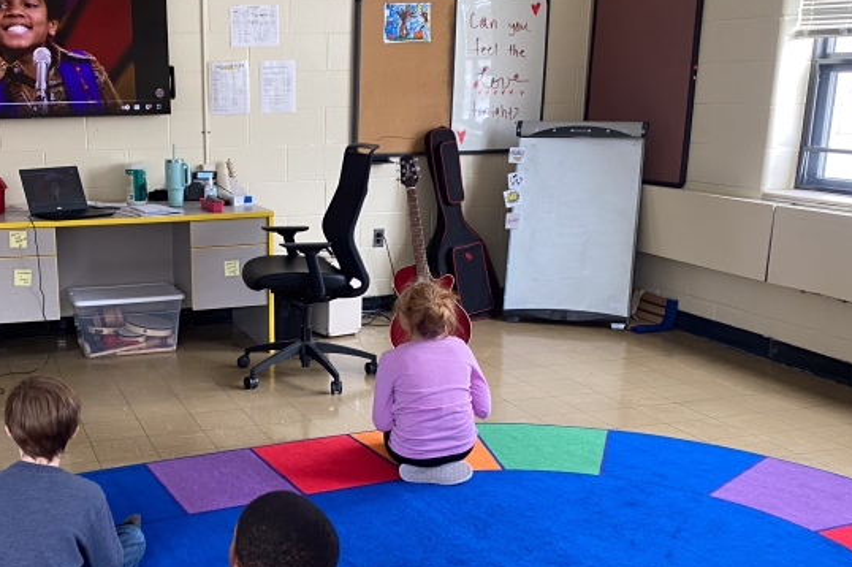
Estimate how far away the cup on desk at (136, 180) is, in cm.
568.4
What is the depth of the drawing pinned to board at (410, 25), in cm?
607.8
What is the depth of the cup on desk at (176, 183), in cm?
563.7
